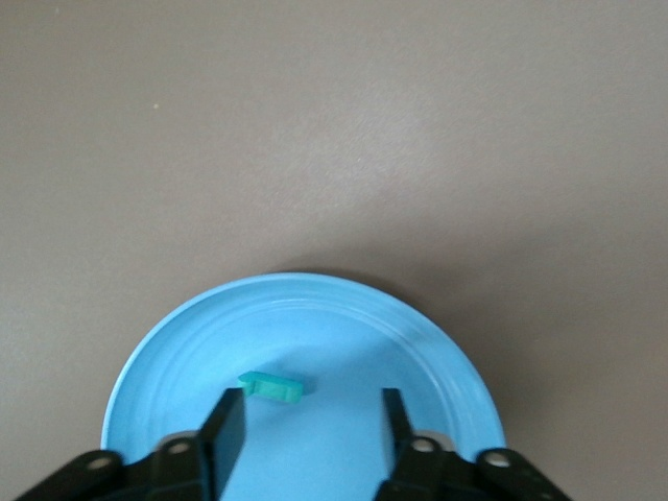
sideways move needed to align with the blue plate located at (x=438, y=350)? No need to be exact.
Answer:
right 6cm
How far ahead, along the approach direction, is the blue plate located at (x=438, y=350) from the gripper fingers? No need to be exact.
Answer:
around 2cm
